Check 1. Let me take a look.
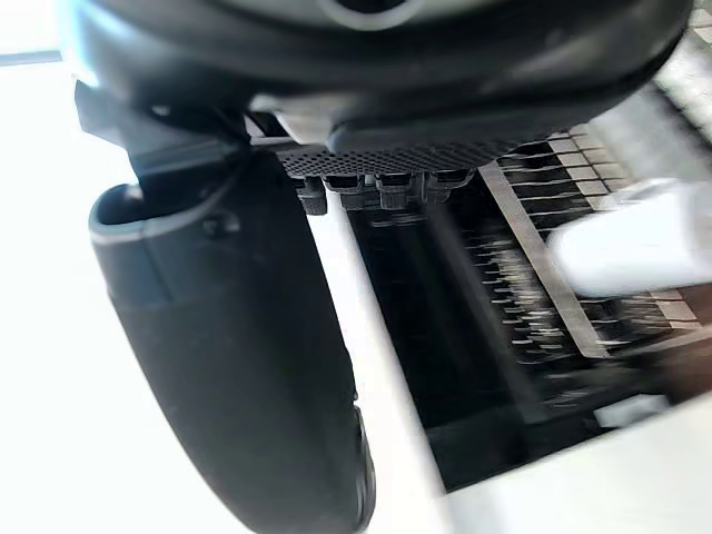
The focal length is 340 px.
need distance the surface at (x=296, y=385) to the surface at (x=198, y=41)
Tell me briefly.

Best guess: 2.1 inches.

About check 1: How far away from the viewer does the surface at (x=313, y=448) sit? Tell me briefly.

Somewhere near 2.7 inches.

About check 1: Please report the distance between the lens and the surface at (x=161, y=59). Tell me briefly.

Roughly 1.7 inches.

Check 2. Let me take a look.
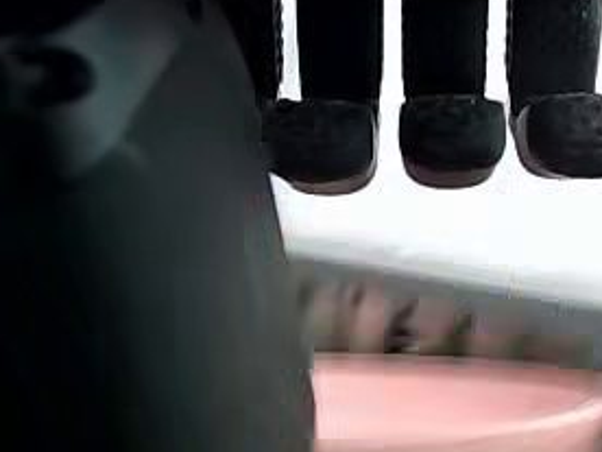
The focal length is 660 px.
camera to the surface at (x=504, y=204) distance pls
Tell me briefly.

Depth: 17.5 inches.

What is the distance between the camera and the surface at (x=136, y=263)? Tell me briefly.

Estimated at 2.1 inches.

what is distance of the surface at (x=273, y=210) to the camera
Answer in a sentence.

The depth is 2.9 inches.

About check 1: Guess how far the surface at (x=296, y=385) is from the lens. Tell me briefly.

Somewhere near 2.4 inches.

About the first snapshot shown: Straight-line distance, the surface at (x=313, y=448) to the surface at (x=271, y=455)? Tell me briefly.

Around 0.3 inches.

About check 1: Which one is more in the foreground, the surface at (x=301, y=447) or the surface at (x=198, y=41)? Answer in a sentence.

The surface at (x=198, y=41) is nearer.

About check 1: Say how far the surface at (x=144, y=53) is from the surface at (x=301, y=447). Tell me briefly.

2.7 inches

